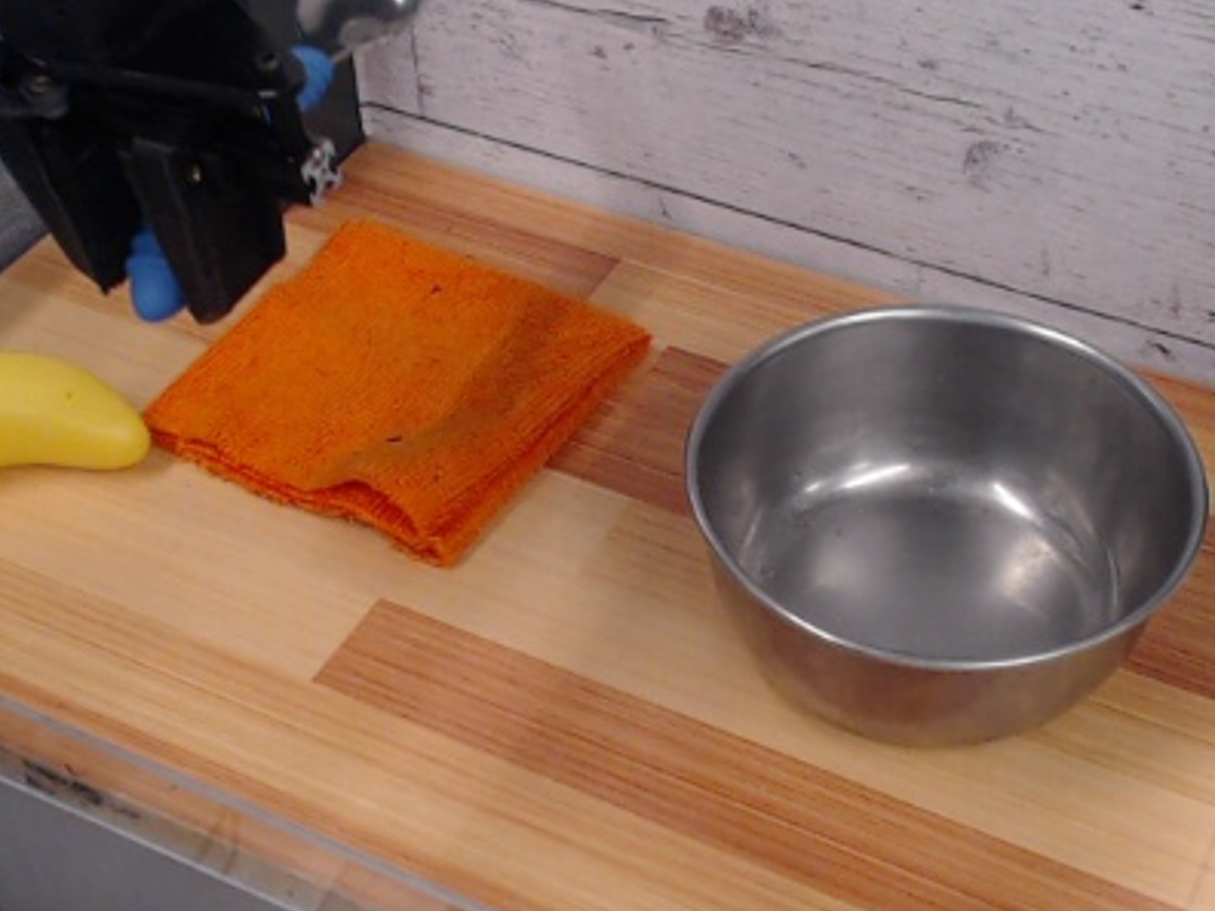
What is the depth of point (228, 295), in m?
0.399
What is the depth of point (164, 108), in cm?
38.2
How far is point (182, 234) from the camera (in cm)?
38.5
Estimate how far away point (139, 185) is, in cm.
42.1
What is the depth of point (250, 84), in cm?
35.5
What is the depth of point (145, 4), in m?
0.363
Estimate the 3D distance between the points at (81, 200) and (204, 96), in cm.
6.4
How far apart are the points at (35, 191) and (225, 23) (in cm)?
6.5
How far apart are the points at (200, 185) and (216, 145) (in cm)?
0.9
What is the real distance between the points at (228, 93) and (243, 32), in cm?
1.9
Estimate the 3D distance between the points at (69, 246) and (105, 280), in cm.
1.1
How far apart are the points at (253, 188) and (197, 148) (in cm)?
1.4
